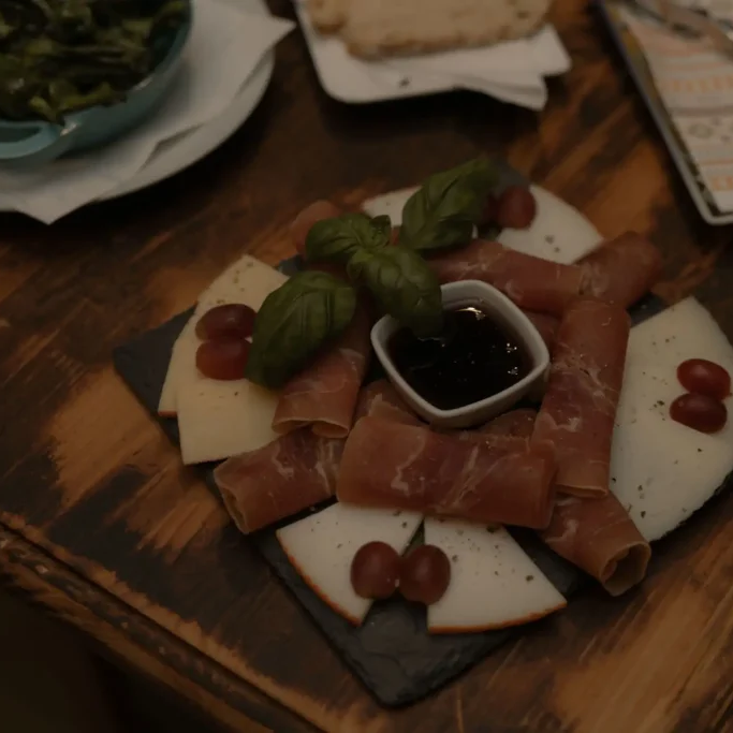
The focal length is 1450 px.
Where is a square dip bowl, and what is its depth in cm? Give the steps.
Position in the image: (504, 320)
Edges: (390, 379), (540, 335)
Apparent size = √((540 - 390)² + (379 - 335)²) = 156 px
Actual size ≈ 6.7 cm
Depth = focal length · actual size / apparent size = 1450 · 6.7 / 156 = 62.3 cm
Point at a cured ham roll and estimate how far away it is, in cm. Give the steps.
Position in the image: (446, 473)
Edges: (342, 458), (552, 489)
Apparent size = √((552 - 342)² + (489 - 458)²) = 212 px
Actual size ≈ 8.6 cm
Depth = focal length · actual size / apparent size = 1450 · 8.6 / 212 = 58.8 cm
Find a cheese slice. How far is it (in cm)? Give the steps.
Position in the image: (662, 443)
Edges: (658, 538), (691, 298)
Apparent size = √((691 - 658)² + (538 - 298)²) = 242 px
Actual size ≈ 10.5 cm
Depth = focal length · actual size / apparent size = 1450 · 10.5 / 242 = 62.9 cm
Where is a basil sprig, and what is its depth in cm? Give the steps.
Position in the image: (380, 268)
Edges: (321, 221), (440, 318)
Apparent size = √((440 - 321)² + (318 - 221)²) = 154 px
Actual size ≈ 6.5 cm
Depth = focal length · actual size / apparent size = 1450 · 6.5 / 154 = 61.2 cm
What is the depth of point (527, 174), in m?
0.748
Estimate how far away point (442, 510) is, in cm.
59.4
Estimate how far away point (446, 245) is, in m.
0.645
